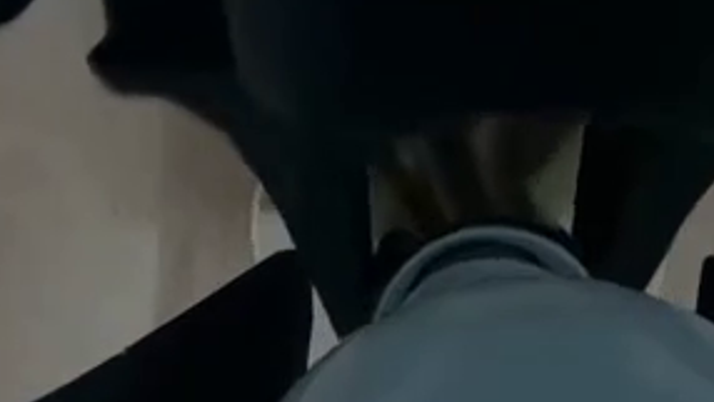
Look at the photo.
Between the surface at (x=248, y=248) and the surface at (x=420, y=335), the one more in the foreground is the surface at (x=420, y=335).
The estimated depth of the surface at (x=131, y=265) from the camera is 206 millimetres.
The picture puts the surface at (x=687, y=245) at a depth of 202 millimetres.
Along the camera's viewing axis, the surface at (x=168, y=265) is 206 millimetres out.
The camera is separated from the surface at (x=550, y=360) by 64 millimetres.
